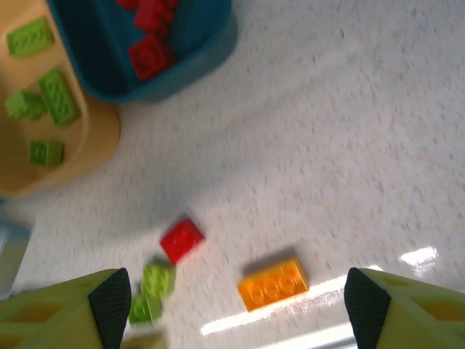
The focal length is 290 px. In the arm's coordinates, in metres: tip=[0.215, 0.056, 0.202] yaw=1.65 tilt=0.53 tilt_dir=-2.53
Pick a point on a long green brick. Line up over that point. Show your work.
Long green brick: pixel (23, 105)
Spot straight below the gripper: (293, 211)
Offset right in the image ≈ -0.307 m
Offset up in the image ≈ 0.120 m
Image right, in the arm's axes = (cos(yaw), sin(yaw)) = (cos(1.65), sin(1.65)) = (-0.079, 0.997)
Image up, in the arm's axes = (-sin(yaw), cos(yaw)) = (-0.997, -0.079)
Move = offset right × image right + offset up × image up = -0.307 × (-0.079, 0.997) + 0.120 × (-0.997, -0.079) = (-0.095, -0.316) m
New position = tip + move = (0.215, 0.056) + (-0.095, -0.316) = (0.120, -0.260) m
Distance to move = √((-0.095)² + (-0.316)²) = 0.330 m
Lined up before the move (within 0.02 m)? 0.330 ≥ 0.02, so no
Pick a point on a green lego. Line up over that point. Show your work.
Green lego: pixel (31, 38)
Spot straight below the gripper: (293, 211)
Offset right in the image ≈ -0.316 m
Offset up in the image ≈ 0.208 m
Image right, in the arm's axes = (cos(yaw), sin(yaw)) = (cos(1.65), sin(1.65)) = (-0.079, 0.997)
Image up, in the arm's axes = (-sin(yaw), cos(yaw)) = (-0.997, -0.079)
Move = offset right × image right + offset up × image up = -0.316 × (-0.079, 0.997) + 0.208 × (-0.997, -0.079) = (-0.182, -0.331) m
New position = tip + move = (0.215, 0.056) + (-0.182, -0.331) = (0.033, -0.275) m
Distance to move = √((-0.182)² + (-0.331)²) = 0.378 m
Lined up before the move (within 0.02 m)? 0.378 ≥ 0.02, so no
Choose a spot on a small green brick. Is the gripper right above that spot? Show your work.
Small green brick: pixel (46, 154)
Spot straight below the gripper: (293, 211)
Offset right in the image ≈ -0.291 m
Offset up in the image ≈ 0.062 m
Image right, in the arm's axes = (cos(yaw), sin(yaw)) = (cos(1.65), sin(1.65)) = (-0.079, 0.997)
Image up, in the arm's axes = (-sin(yaw), cos(yaw)) = (-0.997, -0.079)
Move = offset right × image right + offset up × image up = -0.291 × (-0.079, 0.997) + 0.062 × (-0.997, -0.079) = (-0.039, -0.295) m
New position = tip + move = (0.215, 0.056) + (-0.039, -0.295) = (0.176, -0.239) m
Distance to move = √((-0.039)² + (-0.295)²) = 0.298 m
Lined up (within 0.02 m)? 0.298 ≥ 0.02, so no
